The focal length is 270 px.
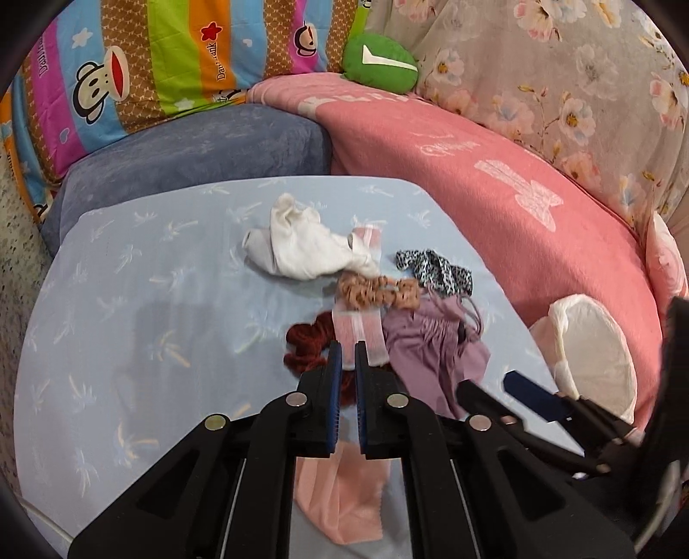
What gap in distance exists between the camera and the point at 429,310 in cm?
21.5

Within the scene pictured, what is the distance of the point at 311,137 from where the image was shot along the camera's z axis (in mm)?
623

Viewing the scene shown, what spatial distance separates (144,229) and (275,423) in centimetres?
35.1

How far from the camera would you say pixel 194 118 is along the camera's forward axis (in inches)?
23.85

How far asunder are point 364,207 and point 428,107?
0.762 metres

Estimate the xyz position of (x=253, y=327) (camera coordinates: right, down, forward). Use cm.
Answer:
(-8.7, 4.1, 22.4)

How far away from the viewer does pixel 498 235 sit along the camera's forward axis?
42.3 cm

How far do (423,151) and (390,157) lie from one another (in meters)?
0.078

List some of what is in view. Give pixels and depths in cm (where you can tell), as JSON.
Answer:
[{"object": "blue sheet", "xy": [129, 301], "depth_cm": 20.8}, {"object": "pink blanket", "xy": [495, 194], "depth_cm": 41.2}, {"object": "white lined basket", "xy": [594, 344]}, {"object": "pink cloth", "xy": [344, 503], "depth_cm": 14.0}]

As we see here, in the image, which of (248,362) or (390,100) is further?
(390,100)

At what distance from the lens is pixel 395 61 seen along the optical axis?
0.850 m

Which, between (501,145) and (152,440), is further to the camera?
(501,145)

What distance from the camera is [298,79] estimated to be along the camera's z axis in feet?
2.463

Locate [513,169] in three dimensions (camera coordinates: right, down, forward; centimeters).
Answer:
(42.0, -29.0, 54.5)

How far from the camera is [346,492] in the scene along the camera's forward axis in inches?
5.78

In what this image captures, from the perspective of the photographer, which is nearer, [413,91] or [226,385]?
[226,385]

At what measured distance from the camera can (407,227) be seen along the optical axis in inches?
14.02

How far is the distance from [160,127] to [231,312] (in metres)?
0.752
